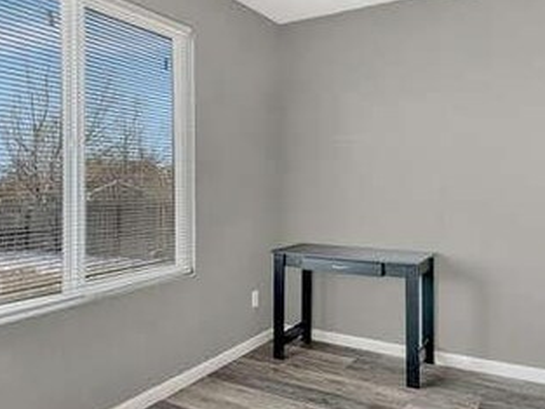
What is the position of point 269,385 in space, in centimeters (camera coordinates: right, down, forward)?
(-1, 109, 306)

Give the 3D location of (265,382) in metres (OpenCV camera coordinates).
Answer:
(-0.04, 1.08, 3.10)

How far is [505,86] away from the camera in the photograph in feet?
9.86

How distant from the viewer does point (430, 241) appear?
3313 mm

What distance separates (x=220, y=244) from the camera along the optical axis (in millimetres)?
3343

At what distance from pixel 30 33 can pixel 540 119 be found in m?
2.85

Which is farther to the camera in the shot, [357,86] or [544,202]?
[357,86]

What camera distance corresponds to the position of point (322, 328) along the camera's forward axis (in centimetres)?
379

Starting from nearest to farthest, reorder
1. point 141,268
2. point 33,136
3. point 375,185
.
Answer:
point 33,136
point 141,268
point 375,185

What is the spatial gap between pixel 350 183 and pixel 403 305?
0.93 m

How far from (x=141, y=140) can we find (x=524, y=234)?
2383mm

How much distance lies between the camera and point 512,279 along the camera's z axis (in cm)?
305

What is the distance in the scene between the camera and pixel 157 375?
9.39ft

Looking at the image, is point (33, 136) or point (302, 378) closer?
point (33, 136)

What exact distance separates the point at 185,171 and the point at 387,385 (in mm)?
1799

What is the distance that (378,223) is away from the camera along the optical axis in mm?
3516

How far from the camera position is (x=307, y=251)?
3406 mm

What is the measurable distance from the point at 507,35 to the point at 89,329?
295 centimetres

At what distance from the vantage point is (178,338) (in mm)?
3003

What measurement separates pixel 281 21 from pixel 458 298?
2.44 meters

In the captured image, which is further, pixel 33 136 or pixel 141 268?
pixel 141 268

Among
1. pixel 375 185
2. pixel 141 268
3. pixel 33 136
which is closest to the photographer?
pixel 33 136

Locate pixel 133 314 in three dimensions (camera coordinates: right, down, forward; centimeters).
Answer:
(-74, 58, 271)
